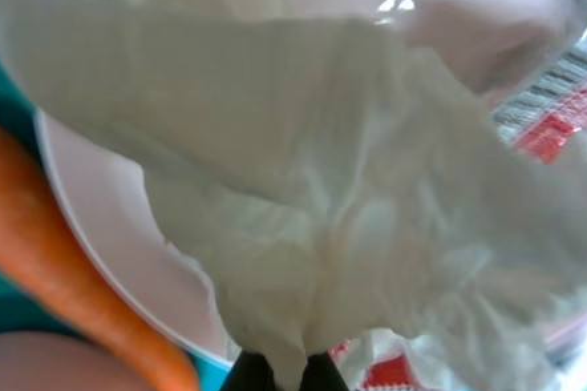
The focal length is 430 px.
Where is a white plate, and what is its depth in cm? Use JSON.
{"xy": [96, 178], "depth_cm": 12.9}
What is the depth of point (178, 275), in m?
0.152
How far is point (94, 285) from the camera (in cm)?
13.7
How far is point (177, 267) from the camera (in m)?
0.153
